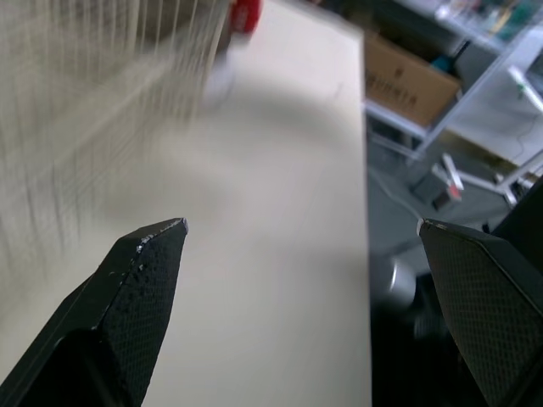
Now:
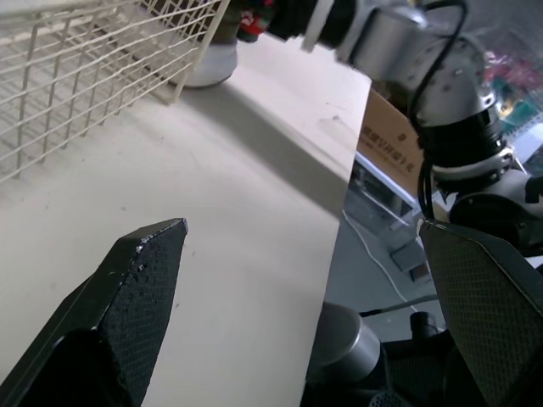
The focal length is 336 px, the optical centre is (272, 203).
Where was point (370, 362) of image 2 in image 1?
[409, 294]
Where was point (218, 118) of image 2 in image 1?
[242, 130]
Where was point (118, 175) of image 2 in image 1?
[190, 205]
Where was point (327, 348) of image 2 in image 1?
[372, 291]
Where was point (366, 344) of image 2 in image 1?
[404, 280]
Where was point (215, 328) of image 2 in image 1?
[293, 297]
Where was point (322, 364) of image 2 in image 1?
[370, 304]
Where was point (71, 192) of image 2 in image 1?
hidden
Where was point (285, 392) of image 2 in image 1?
[351, 329]
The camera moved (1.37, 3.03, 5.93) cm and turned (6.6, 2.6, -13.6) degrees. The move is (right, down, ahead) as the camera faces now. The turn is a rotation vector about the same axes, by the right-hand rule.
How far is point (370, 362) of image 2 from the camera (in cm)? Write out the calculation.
Same point in image 1: (409, 294)
Lens distortion: small
Without the rotation = (409, 294) rotated by (-6.6, -2.6, 13.6) degrees = (367, 364)
Shift in x = 367 − 370 = -3 px, too small to triangulate
Depth ≈ 36.3 cm
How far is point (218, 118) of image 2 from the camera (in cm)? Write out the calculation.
Same point in image 1: (242, 130)
Lens distortion: small
Without the rotation = (242, 130) rotated by (-6.6, -2.6, 13.6) degrees = (241, 162)
Shift in y = 162 − 118 = 44 px
Pixels from centre = 162 − 203 = -41 px
Depth = (focal length × move down − pixels from centre × move ahead) / shift = (336 × 3.03 − (-41) × 5.93) / 44 = (1018.08 − (-243.13)) / 44 = 1261.21 / 44 = 28.7 cm
